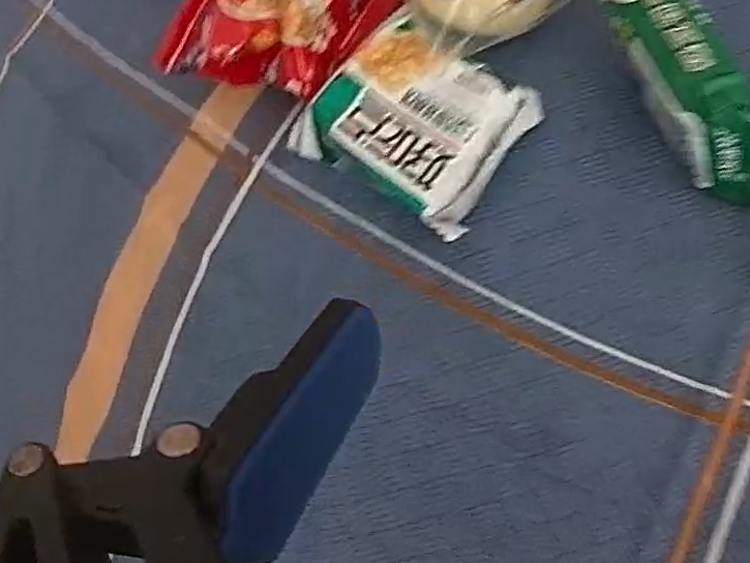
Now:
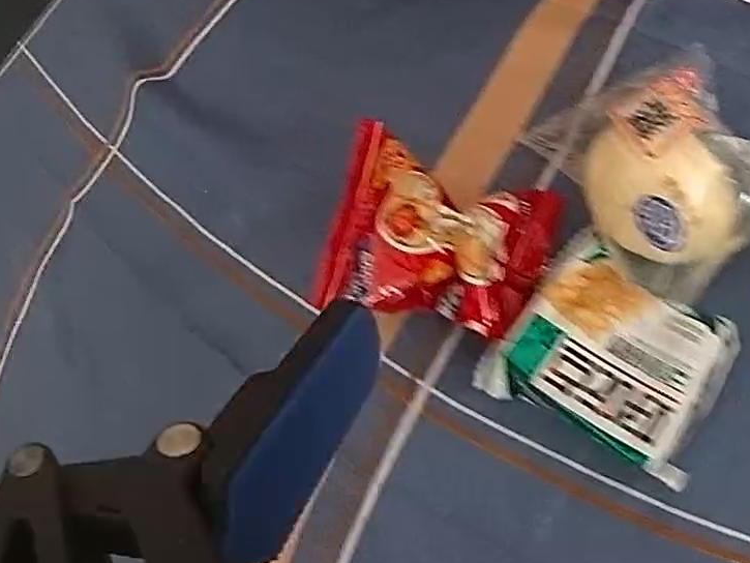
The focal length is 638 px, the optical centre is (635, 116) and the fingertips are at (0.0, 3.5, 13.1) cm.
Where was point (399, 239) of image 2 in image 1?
[234, 7]
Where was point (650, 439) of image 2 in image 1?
[428, 185]
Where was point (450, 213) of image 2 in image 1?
out of view
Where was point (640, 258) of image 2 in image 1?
[441, 22]
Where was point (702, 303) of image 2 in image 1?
[506, 71]
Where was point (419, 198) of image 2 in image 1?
out of view
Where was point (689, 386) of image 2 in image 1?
[473, 137]
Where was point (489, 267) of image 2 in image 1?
[312, 35]
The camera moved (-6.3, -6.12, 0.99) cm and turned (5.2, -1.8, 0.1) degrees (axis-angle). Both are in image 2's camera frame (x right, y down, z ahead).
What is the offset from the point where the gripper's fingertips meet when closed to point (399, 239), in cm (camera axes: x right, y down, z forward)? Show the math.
Same point in image 1: (234, 7)
Lens distortion: too large to triangulate
Depth ≈ 19.3 cm
Right of the camera ≈ -7.6 cm
Down from the camera ≈ 3.9 cm
Offset = (right, down, depth) - fingertips = (-7.6, 3.9, 19.3) - (0.0, 3.5, 13.1) = (-7.6, 0.4, 6.2) cm
Between the fingers? no
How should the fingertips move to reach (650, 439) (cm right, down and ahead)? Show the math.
Same point in image 1: (428, 185)
Lens distortion: significant, but it mostly cancels in the depth
Without the rotation = (428, 185) rotated by (-5.2, 1.8, -0.1) degrees = (447, 244)
Shift in x = 447 - 650 = -203 px
Pixels from centre = 447 - 635 = -188 px
Depth = (focal length · move right - pixels from centre · move ahead) / shift = (638 · (-6.3) - (-188) · 0.99) / (-203) = (-4019.4 - (-186.12)) / (-203) = -3833.28 / (-203) = 18.9 cm
Right of the camera ≈ 0.5 cm
Down from the camera ≈ 10.5 cm
Offset = (right, down, depth) - fingertips = (0.5, 10.5, 18.9) - (0.0, 3.5, 13.1) = (0.5, 7.0, 5.8) cm
Between the fingers? no
